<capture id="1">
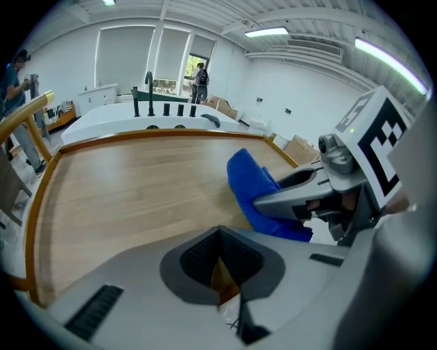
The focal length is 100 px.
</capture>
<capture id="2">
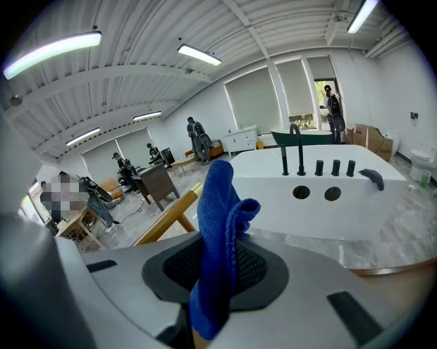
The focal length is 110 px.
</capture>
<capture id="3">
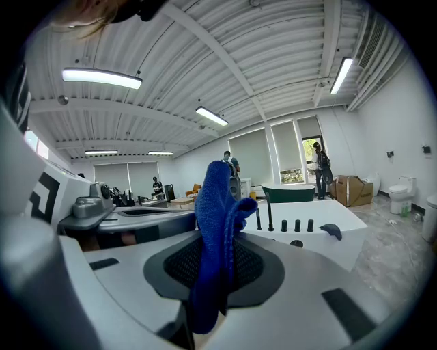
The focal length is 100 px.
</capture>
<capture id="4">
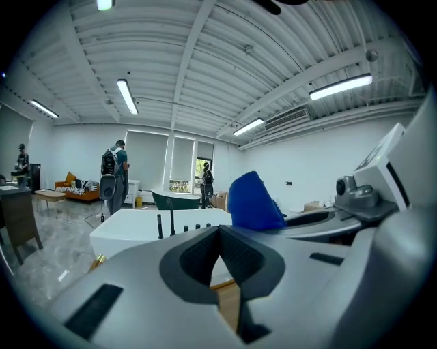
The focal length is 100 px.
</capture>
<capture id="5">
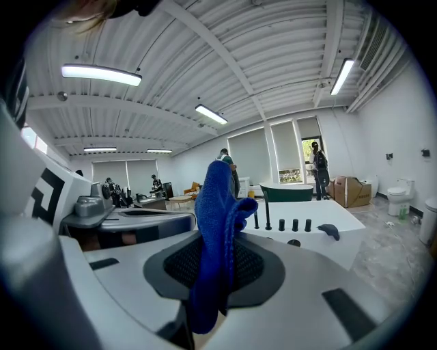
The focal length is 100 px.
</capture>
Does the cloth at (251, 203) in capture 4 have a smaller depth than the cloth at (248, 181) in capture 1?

yep

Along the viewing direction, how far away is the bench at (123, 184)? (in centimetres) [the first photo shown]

11.8

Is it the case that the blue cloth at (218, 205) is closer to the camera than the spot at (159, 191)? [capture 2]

yep

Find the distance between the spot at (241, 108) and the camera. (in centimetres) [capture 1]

349.0

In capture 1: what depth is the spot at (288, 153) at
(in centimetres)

189.1

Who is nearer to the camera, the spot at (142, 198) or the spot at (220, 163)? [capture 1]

spot at (142, 198)

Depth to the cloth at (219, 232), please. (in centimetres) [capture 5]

8.8

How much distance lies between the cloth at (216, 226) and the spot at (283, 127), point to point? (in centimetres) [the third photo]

413.5

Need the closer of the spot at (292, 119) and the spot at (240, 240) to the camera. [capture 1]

spot at (240, 240)

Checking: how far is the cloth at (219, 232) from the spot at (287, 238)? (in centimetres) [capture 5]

86.2

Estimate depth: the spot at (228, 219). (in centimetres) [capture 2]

8.8

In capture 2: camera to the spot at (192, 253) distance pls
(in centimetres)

7.3

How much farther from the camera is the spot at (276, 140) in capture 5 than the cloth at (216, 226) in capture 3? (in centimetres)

307.9

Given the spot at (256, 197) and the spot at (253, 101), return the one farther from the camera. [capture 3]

spot at (256, 197)

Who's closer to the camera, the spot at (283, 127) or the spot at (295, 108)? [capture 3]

spot at (295, 108)

